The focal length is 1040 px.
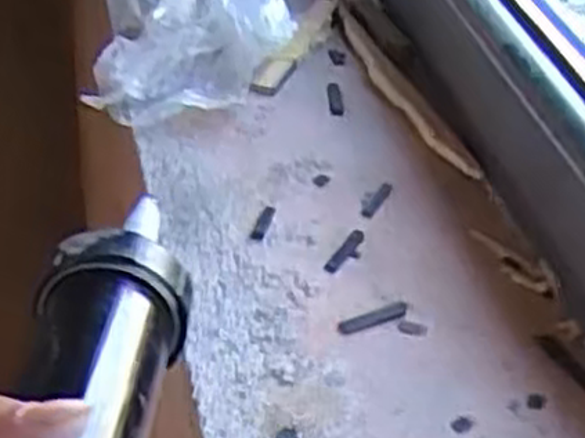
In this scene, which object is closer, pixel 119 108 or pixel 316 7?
pixel 119 108

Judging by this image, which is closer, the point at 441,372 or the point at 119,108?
the point at 441,372

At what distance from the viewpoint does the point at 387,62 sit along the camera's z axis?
854 mm

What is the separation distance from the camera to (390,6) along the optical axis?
91.1cm

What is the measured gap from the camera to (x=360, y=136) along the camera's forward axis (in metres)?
0.78

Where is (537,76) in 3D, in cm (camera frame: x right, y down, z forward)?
(15.7, -9.2, 68.1)

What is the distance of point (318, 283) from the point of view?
0.65 m

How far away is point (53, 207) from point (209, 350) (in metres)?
1.36

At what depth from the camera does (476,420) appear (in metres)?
0.57

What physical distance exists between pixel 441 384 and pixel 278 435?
0.10 m

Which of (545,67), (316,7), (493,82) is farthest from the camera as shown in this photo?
(316,7)

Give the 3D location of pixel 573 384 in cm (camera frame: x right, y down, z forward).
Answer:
(15.7, 9.3, 60.5)

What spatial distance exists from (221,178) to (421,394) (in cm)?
21.4

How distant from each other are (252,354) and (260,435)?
5.9cm

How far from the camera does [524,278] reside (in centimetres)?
66.9

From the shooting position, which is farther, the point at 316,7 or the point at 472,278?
the point at 316,7

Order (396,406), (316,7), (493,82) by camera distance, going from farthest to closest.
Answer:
(316,7), (493,82), (396,406)

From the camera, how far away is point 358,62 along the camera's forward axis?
2.871ft

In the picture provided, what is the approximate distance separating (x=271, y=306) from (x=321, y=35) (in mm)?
326

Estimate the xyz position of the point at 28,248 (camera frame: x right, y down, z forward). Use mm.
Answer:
(-510, 57, 1979)

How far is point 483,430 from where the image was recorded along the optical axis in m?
0.57

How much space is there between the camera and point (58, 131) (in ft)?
5.95

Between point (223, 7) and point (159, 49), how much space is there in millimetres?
62
